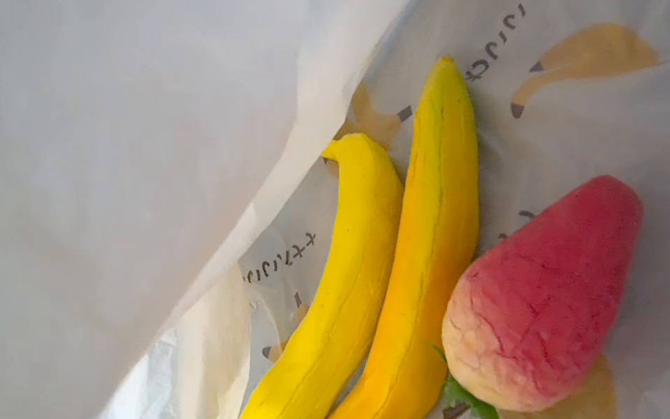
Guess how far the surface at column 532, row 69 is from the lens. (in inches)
Roughly 7.8 inches.
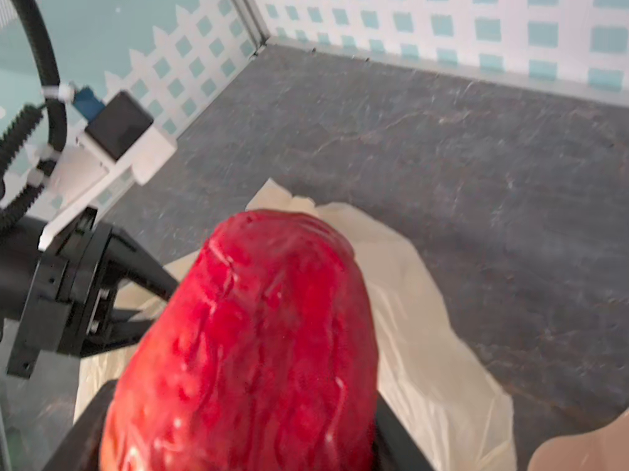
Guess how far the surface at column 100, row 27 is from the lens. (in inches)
Roughly 24.9 inches.
